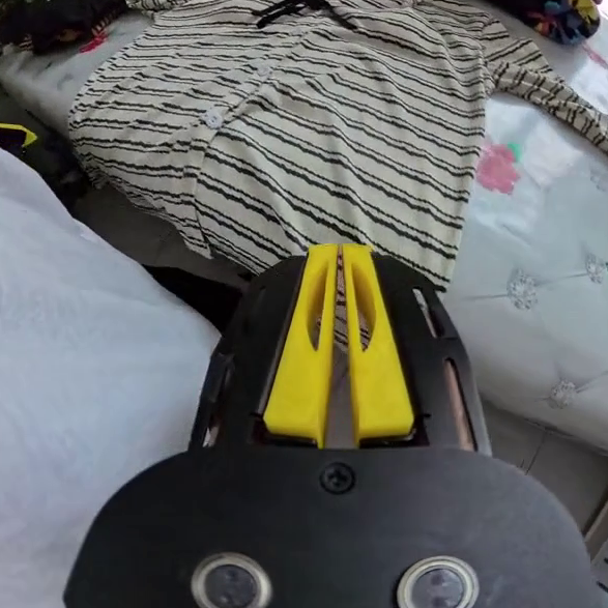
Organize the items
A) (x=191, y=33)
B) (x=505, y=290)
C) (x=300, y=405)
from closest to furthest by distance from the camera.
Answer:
(x=300, y=405) → (x=505, y=290) → (x=191, y=33)

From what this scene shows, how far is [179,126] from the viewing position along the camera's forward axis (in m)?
0.27

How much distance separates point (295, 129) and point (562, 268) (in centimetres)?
31.5

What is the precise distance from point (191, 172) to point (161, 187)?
4.6cm

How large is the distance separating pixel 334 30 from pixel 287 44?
6.8 cm

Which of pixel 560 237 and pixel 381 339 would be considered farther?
pixel 560 237

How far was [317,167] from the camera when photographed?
250mm

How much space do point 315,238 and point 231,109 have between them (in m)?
0.18

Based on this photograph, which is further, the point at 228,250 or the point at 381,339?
the point at 228,250

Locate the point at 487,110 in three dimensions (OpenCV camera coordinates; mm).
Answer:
(224, -227, 252)

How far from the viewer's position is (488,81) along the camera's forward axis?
0.800 feet

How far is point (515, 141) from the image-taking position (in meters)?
0.24

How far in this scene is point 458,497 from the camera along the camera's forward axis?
0.04 metres

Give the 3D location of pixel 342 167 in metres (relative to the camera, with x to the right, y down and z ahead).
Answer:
(0.035, -0.126, 0.246)

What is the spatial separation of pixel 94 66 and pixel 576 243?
2.557 ft

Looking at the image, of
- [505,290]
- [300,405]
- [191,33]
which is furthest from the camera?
[191,33]

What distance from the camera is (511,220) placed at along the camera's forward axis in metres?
0.23

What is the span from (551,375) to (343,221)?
0.25 meters

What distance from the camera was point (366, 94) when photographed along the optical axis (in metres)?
0.26

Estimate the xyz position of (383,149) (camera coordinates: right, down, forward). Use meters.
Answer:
(0.078, -0.150, 0.249)

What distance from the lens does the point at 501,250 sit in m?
0.23

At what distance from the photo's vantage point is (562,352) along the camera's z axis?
0.21 meters
